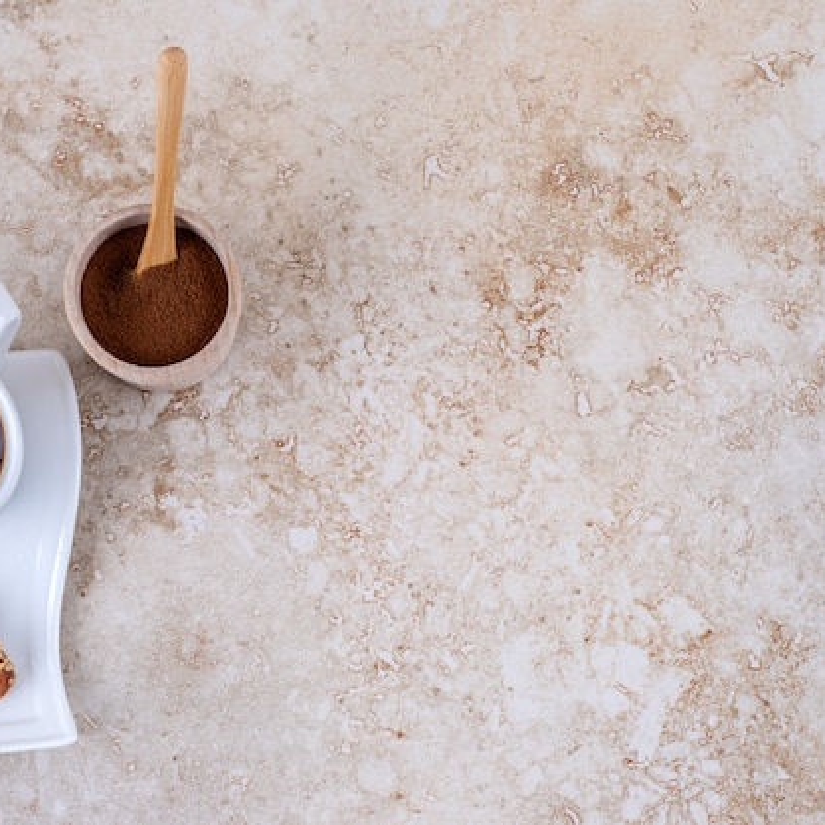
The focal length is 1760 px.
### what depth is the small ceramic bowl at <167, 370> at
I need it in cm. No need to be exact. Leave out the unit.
70

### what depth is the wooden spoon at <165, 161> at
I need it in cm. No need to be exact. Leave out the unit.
66

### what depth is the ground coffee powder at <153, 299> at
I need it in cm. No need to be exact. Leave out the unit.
71

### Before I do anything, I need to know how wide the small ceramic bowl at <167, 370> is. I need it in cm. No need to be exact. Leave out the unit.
7

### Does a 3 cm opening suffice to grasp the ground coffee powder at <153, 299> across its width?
No

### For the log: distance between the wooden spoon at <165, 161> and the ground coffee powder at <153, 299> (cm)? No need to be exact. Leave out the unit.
7

